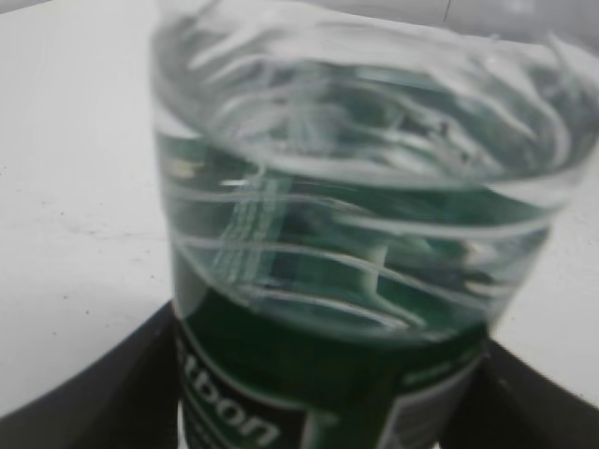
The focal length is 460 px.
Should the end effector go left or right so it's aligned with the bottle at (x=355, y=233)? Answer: right
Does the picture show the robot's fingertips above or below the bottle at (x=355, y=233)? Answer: below
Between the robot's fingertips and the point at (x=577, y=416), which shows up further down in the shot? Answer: the point at (x=577, y=416)
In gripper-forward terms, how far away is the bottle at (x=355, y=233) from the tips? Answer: approximately 8.4 cm
